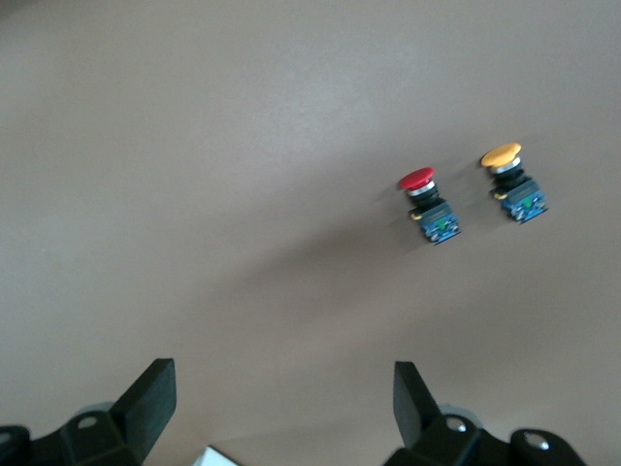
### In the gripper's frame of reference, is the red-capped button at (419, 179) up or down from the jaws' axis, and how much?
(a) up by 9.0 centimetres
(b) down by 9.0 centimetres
(a)

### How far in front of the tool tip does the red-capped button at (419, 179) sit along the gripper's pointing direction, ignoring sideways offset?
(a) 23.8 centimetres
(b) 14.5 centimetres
(a)

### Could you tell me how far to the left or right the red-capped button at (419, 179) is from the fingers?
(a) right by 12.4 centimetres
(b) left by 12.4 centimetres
(a)

